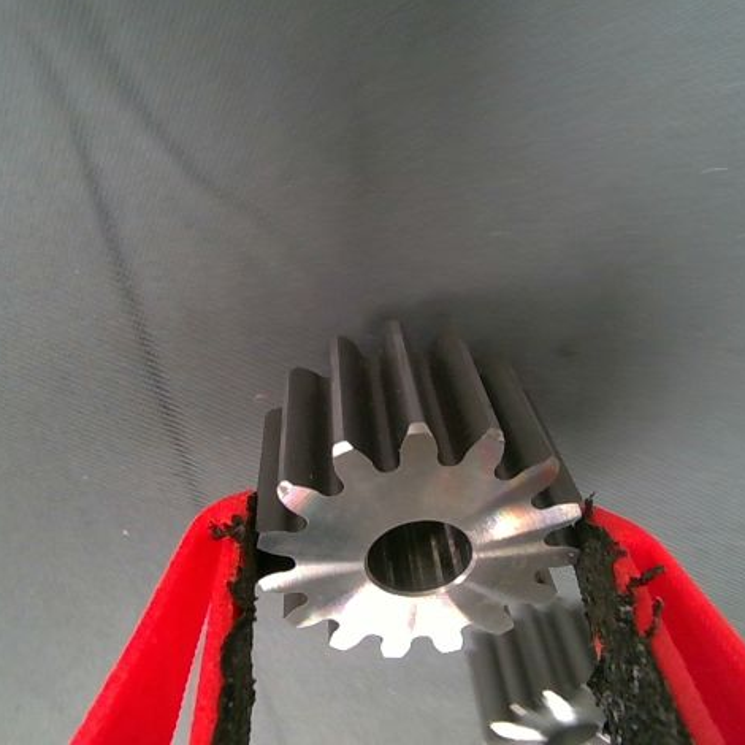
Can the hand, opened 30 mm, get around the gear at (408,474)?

No.

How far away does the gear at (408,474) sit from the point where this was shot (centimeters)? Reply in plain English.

Measured from the camera, the gear at (408,474) is 8.0 cm away.

